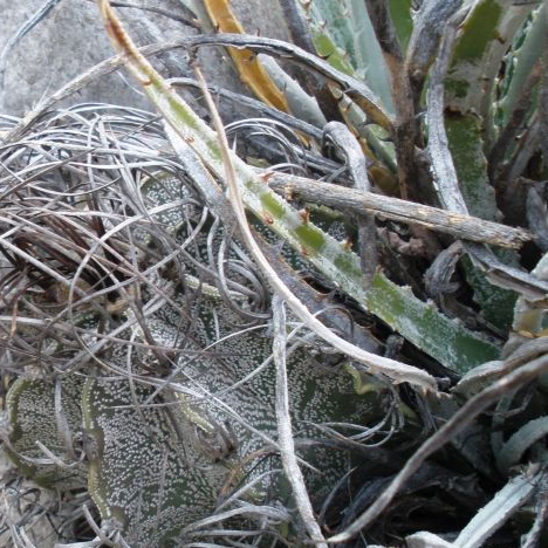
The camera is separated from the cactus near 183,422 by 0.495 m.
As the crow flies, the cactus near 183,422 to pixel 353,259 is 0.088 m.
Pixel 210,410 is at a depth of 0.487 m.
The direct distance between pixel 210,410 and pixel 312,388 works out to 0.042 m.
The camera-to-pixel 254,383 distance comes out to 0.499 m.
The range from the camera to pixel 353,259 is 0.453 m.
